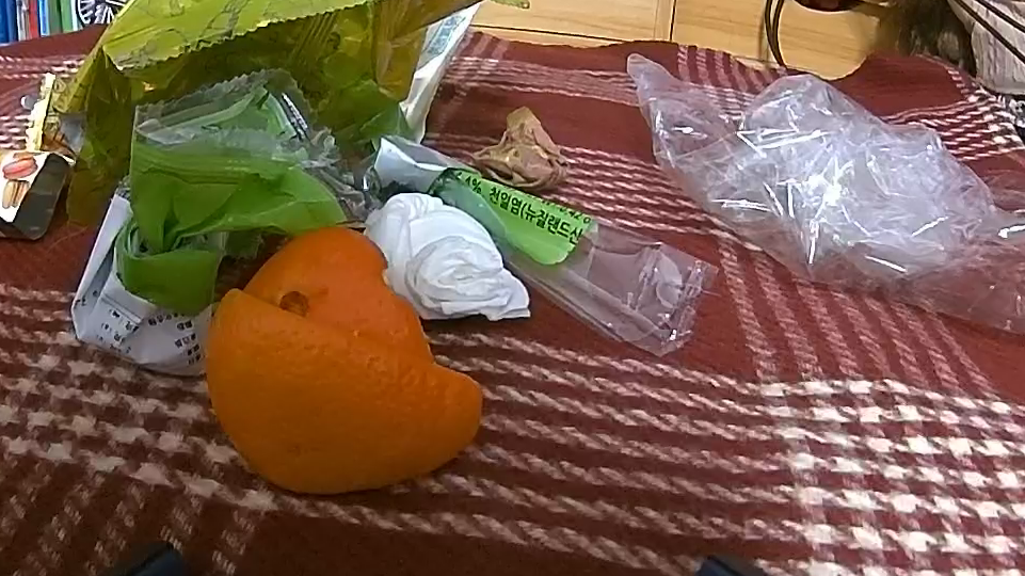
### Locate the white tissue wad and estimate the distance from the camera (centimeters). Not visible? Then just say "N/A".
(x=446, y=258), 21.4 centimetres

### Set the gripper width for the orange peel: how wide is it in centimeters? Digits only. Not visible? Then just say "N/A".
4.9

